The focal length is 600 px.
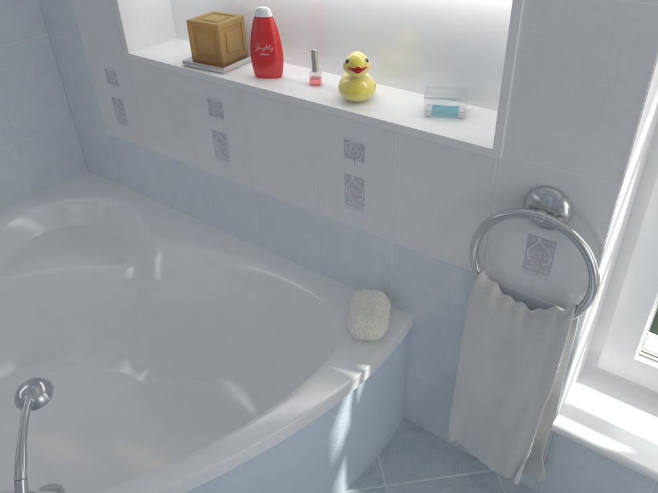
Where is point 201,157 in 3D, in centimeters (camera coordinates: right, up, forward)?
(-41, 29, 195)

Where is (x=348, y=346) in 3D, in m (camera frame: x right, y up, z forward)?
(0.05, -0.27, 1.59)

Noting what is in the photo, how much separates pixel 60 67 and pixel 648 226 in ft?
6.63

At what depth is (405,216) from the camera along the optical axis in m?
1.53

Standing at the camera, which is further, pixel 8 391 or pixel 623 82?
pixel 8 391

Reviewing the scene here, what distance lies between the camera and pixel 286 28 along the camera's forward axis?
1.72m

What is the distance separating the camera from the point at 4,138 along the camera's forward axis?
2.16 metres

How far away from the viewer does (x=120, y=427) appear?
193 cm

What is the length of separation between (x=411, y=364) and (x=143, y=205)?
115 centimetres

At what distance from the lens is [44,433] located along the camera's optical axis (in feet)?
6.29

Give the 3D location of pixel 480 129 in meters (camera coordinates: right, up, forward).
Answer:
(0.35, 0.27, 1.36)

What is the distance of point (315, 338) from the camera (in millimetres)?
1771

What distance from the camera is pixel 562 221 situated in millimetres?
1221

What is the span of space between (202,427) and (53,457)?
0.45m

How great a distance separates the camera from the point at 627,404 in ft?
5.08

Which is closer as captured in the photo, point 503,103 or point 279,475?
point 503,103

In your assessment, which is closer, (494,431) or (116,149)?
(494,431)

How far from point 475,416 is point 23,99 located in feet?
6.16

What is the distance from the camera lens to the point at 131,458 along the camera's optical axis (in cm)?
183

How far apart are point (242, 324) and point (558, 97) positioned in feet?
4.03

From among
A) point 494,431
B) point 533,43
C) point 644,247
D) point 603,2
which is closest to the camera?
point 603,2

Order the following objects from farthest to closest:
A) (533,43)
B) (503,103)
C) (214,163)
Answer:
(214,163) > (503,103) > (533,43)

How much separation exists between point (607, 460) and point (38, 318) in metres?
1.83
